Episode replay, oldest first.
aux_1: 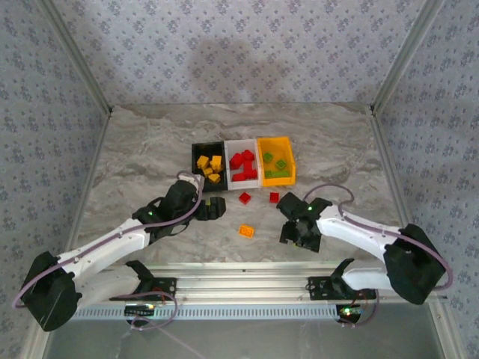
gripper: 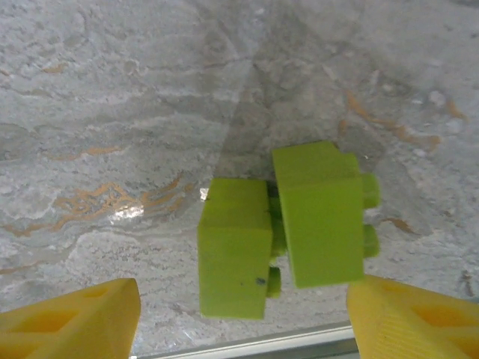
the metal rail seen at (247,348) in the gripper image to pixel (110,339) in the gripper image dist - 78 mm
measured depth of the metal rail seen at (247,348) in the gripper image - 134 mm
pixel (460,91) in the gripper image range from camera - 87 mm
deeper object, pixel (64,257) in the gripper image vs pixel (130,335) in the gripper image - pixel (64,257) in the gripper image
